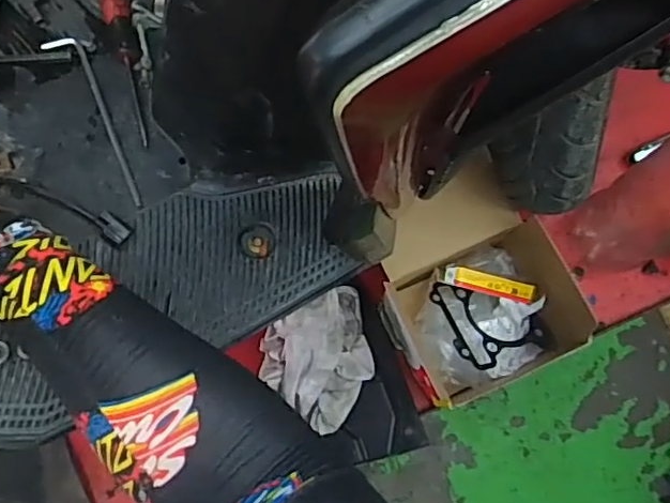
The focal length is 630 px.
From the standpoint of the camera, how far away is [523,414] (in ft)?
4.507

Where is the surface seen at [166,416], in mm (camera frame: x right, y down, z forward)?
(-93, 90, 347)

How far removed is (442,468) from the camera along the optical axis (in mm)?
1365

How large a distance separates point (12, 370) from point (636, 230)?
600mm

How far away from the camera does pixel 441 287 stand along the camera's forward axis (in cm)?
66.4

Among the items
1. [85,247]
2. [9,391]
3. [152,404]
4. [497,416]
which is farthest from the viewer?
[497,416]

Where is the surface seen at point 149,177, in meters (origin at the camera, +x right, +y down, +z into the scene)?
(-0.149, -0.060, 0.493)

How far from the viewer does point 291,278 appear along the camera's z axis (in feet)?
1.607

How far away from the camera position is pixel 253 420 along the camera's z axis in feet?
1.141

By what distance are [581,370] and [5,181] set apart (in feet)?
4.144

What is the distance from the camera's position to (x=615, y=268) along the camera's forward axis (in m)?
0.745

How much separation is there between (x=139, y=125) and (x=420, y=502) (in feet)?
3.720

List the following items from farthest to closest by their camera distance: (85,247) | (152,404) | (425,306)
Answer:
(425,306) > (85,247) > (152,404)

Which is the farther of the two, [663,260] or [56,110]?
[663,260]

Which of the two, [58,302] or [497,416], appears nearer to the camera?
[58,302]

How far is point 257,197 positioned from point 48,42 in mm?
218

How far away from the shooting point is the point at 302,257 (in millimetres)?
494

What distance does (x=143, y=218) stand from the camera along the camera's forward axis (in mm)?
483

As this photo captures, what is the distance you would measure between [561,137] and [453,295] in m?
0.246

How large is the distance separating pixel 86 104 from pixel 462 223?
35.9 cm

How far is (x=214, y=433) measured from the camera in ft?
1.125

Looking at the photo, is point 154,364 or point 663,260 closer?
point 154,364

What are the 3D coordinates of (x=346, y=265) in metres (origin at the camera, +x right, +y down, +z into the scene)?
(0.008, 0.011, 0.493)
